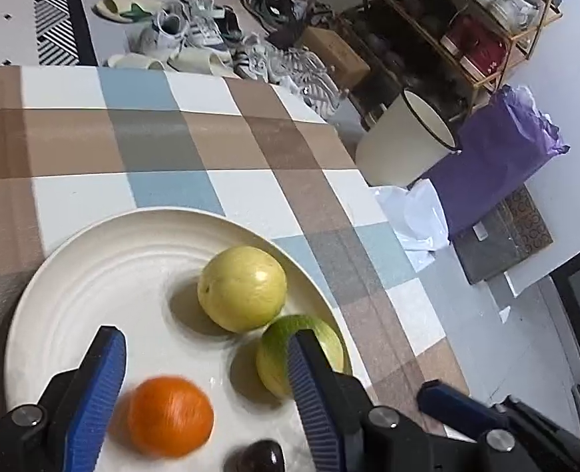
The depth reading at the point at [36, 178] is 0.217m.
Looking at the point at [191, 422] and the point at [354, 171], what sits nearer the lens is the point at [191, 422].
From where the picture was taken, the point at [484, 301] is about 1.422m away.
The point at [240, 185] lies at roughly 0.317m from the camera.
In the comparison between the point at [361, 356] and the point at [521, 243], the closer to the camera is the point at [361, 356].
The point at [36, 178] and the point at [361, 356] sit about 0.257m from each other.
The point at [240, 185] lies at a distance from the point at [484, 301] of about 1.385m.
